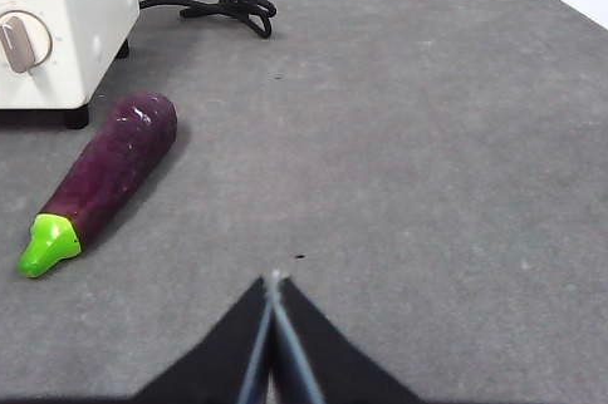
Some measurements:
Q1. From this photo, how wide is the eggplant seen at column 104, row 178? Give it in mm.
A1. 37 mm.

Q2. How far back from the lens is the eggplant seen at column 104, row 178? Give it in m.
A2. 0.328 m.

